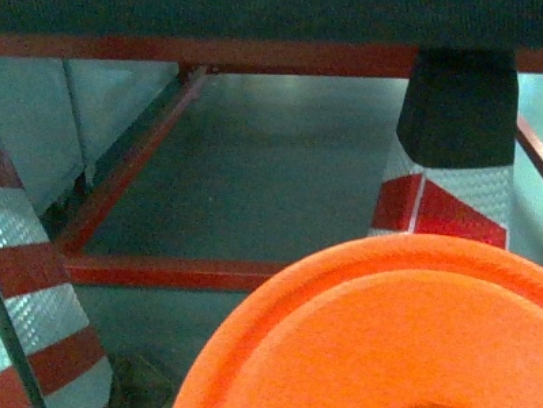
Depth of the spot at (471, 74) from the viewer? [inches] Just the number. 19.9
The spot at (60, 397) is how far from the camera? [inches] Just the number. 26.6
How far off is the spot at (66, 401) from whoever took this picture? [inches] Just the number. 27.2
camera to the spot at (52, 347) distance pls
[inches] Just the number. 26.4
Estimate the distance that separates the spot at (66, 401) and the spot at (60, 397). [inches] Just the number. 0.7
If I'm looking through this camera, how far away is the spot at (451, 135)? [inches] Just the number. 20.7
